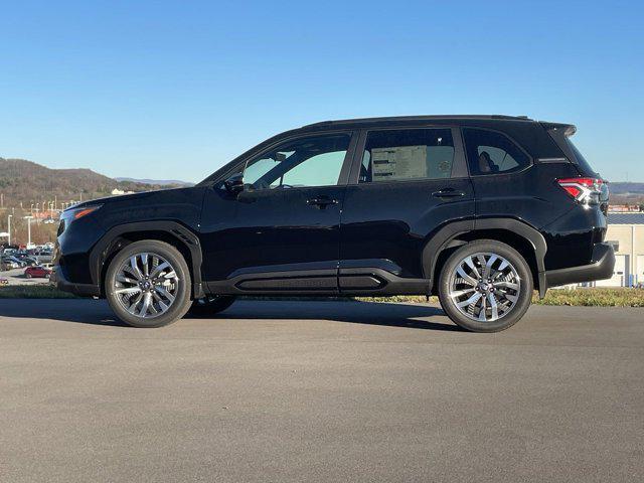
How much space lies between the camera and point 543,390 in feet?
15.9

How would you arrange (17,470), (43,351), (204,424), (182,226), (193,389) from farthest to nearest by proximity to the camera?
(182,226), (43,351), (193,389), (204,424), (17,470)

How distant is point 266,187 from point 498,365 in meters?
2.93

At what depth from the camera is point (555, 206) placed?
6969 millimetres

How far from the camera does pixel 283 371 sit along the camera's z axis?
545cm

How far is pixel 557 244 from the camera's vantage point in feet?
22.9

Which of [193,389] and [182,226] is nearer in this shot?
[193,389]

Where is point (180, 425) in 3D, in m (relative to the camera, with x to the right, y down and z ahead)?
(-0.73, 0.94, 4.19)

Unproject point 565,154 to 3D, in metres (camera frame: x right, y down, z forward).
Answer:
(2.12, -0.76, 7.13)

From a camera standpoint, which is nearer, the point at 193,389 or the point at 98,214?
the point at 193,389

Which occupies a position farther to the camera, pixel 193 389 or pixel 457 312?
pixel 457 312

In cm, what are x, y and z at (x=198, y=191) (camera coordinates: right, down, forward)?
(-115, -47, 762)

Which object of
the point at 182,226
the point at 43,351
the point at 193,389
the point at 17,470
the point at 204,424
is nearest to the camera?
the point at 17,470

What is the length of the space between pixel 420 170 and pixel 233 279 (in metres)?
1.94

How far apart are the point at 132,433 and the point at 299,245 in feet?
11.3

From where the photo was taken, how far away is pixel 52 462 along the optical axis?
3.62 meters

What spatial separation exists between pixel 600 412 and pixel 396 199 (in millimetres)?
3175

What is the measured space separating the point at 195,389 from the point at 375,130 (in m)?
3.42

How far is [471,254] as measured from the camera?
7059mm

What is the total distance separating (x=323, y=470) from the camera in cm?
347

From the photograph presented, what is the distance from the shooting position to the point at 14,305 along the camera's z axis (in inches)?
386

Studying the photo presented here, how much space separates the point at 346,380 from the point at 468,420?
1.12m

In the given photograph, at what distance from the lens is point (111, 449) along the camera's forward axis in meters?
3.79
